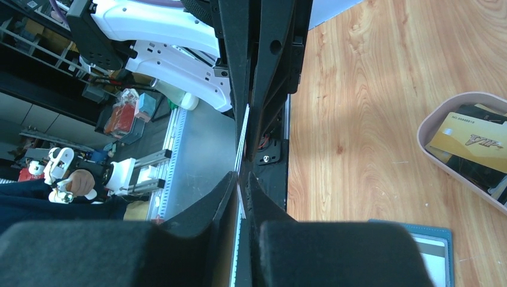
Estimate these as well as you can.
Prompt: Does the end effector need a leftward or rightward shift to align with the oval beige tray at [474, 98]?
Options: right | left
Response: right

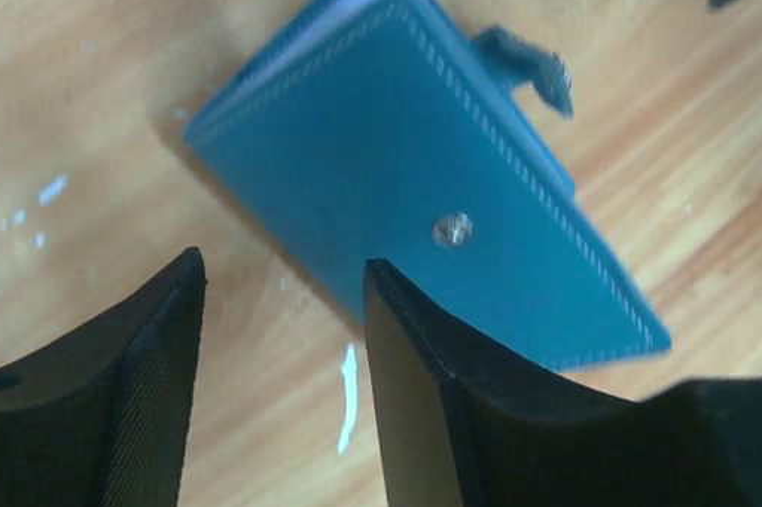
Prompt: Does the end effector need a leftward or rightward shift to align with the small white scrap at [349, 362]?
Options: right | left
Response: right

